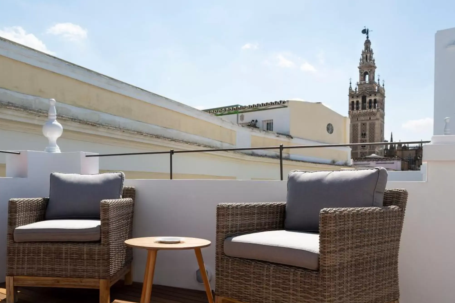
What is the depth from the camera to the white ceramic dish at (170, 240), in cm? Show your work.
Edges: (155, 240), (181, 240)
True span parallel to the image plane ≈ 15.9 cm
Span in the image = 181 - 155 = 26 px
Focal length ≈ 430 px
Distance from the camera = focal length × true span / span in the image = 430 × 15.9 / 26 = 263.0 cm
